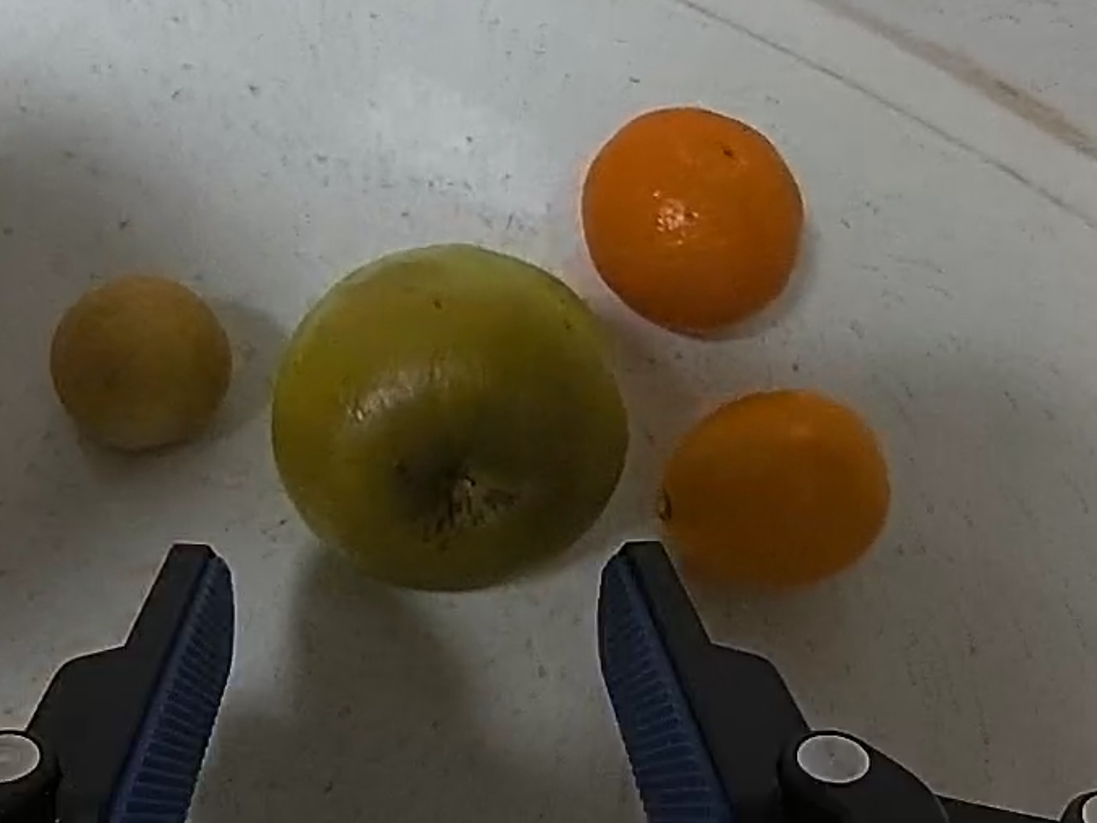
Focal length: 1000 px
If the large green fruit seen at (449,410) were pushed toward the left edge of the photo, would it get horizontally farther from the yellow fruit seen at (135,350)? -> no
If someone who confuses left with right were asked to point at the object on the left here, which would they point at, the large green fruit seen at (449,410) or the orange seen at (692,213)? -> the orange
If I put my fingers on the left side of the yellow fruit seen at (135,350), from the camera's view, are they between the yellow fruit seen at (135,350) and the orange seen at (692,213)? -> no
